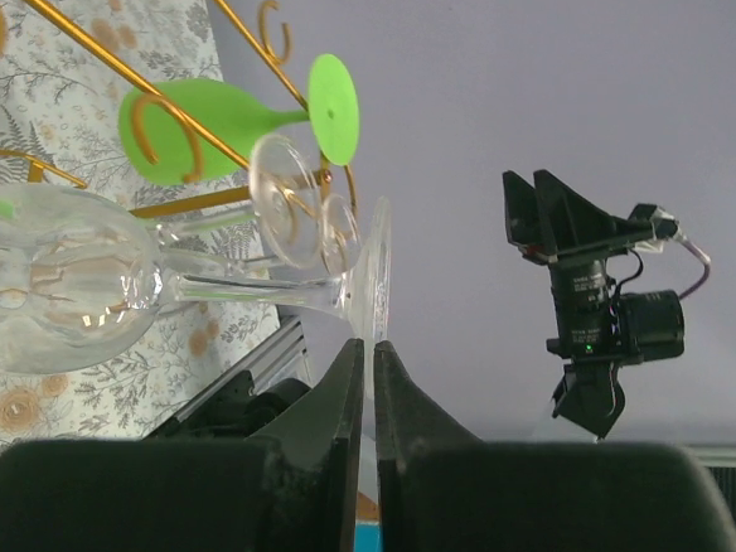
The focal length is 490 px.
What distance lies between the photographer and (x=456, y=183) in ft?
2.72

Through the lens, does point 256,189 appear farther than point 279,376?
No

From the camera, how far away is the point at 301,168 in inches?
10.88

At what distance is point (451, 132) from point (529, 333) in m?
0.37

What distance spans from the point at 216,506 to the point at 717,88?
0.86 meters

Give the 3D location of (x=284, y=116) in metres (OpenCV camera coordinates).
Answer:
(-0.060, -0.114, 0.353)

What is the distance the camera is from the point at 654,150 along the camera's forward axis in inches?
28.45

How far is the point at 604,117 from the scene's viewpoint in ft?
2.40

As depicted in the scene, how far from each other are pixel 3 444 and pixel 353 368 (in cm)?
47.7

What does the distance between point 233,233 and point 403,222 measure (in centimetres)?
29.3

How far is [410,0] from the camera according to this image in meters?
0.77

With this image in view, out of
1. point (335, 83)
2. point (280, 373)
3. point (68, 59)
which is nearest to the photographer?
point (335, 83)

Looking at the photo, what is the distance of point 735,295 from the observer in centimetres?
74.1

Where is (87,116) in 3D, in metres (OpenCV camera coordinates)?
(-0.318, -0.181, 0.560)

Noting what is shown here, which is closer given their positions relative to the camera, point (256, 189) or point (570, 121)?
point (256, 189)

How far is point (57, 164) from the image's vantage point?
51.8 centimetres

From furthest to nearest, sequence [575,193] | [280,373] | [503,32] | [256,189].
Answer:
[280,373], [503,32], [575,193], [256,189]

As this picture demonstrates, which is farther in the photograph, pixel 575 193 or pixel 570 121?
pixel 570 121

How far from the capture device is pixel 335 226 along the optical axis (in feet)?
1.05

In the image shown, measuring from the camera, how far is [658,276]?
763 mm

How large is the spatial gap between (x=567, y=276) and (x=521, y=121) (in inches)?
14.44

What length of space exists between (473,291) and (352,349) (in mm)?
771

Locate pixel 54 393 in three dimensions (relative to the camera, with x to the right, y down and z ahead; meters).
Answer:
(-0.312, 0.117, 0.488)
